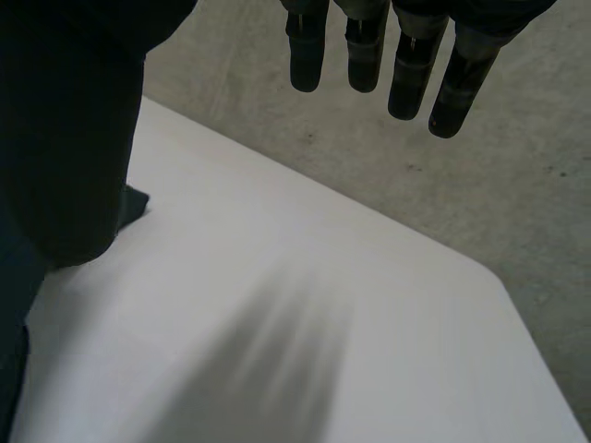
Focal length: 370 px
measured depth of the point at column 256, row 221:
47.5 centimetres.
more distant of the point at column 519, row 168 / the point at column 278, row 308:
The point at column 519, row 168.
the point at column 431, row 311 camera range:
45.9 centimetres.
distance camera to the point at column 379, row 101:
66.2 centimetres.
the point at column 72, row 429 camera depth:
18.9 centimetres.
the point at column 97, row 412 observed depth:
20.1 centimetres.
